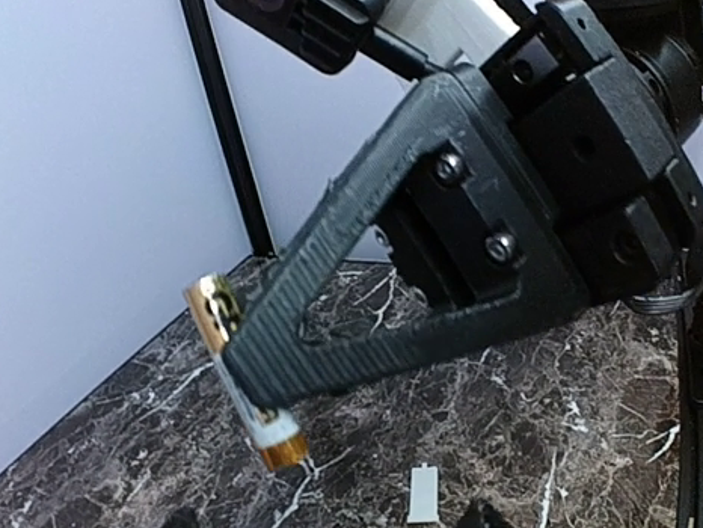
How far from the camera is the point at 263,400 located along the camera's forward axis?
0.10 m

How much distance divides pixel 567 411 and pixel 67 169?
69.3cm

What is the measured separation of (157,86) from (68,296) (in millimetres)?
369

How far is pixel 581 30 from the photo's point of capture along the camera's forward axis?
9.6 cm

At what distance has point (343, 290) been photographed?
77.0 cm

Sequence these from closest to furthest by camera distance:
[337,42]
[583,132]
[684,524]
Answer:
[583,132]
[337,42]
[684,524]

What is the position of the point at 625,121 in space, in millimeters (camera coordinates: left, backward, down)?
(-57, -95, -29)

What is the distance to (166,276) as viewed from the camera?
32.06 inches

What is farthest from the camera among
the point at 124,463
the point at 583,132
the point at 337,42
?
the point at 124,463

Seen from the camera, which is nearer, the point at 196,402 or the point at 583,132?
the point at 583,132

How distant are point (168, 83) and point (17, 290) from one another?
0.42 m

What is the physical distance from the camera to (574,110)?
0.326 feet

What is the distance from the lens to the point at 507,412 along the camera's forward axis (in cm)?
48.9

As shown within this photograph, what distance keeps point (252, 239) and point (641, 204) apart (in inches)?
37.05

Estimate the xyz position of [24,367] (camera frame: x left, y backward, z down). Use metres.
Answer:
(0.434, -0.587, 0.141)

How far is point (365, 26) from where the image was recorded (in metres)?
0.13

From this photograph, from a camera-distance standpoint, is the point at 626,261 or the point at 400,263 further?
the point at 400,263

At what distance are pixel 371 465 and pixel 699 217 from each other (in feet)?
1.40

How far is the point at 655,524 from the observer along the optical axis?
333 mm

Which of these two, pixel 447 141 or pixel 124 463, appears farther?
pixel 124 463

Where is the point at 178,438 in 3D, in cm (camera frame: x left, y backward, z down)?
(19.5, -54.5, 20.0)

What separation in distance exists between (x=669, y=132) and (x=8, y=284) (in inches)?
27.53

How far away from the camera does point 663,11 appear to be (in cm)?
14.0
